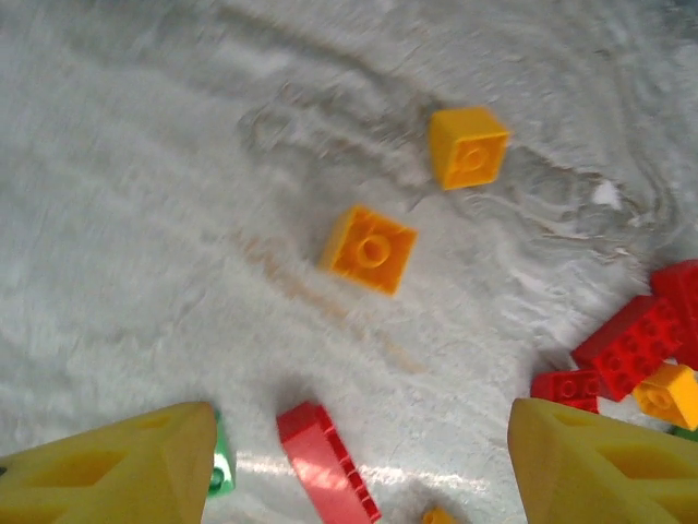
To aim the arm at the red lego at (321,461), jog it 0.7 inches left and 3.6 inches down.
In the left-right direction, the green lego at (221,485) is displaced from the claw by 2.5 inches left.
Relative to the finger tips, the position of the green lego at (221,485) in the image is lower.
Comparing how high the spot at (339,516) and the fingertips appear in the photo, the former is lower.
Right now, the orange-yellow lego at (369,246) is 4.3 inches from the gripper tips.
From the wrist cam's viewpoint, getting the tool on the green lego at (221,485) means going down.
